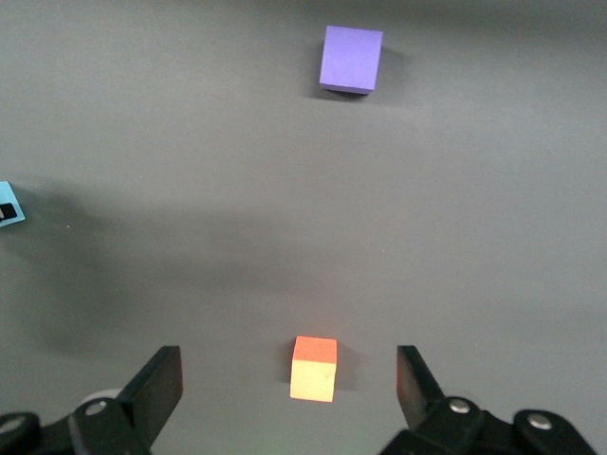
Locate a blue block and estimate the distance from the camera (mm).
9,198, 529 mm
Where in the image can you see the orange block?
314,368
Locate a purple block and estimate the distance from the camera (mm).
350,59, 400 mm
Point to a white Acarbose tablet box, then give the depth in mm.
not in frame
